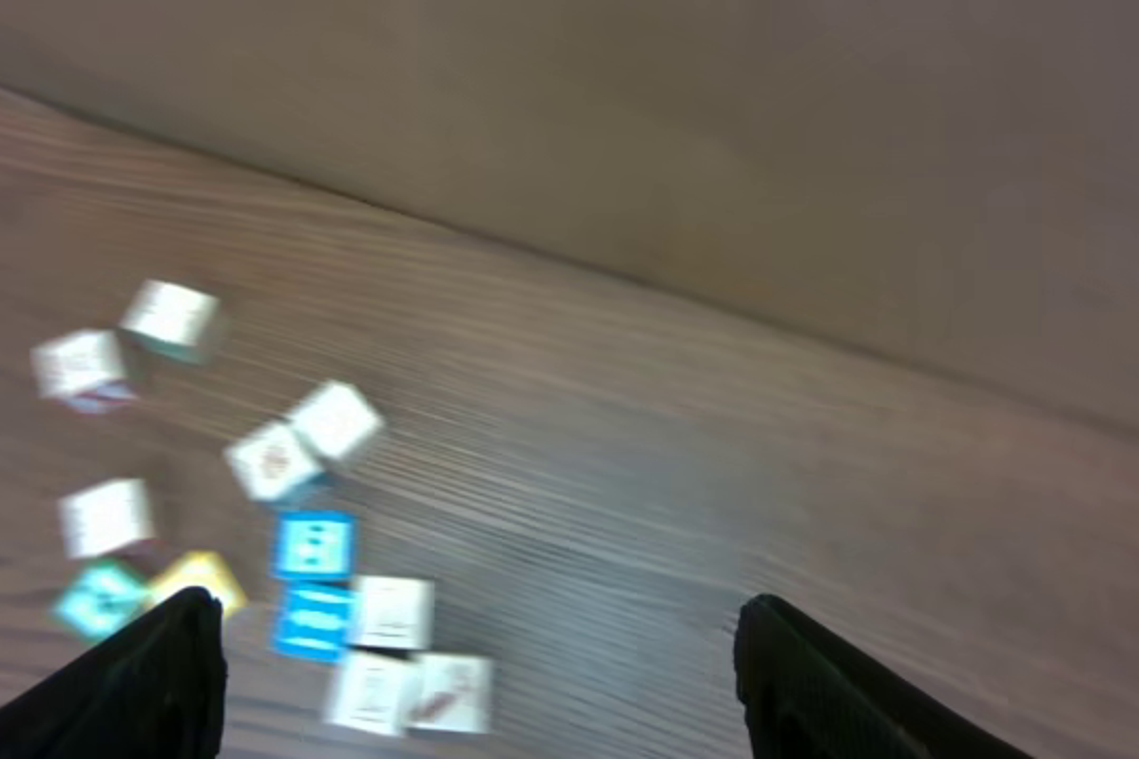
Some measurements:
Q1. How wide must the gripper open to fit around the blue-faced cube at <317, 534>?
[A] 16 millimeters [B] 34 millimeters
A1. [B]

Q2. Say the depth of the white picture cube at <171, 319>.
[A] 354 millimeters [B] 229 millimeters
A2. [A]

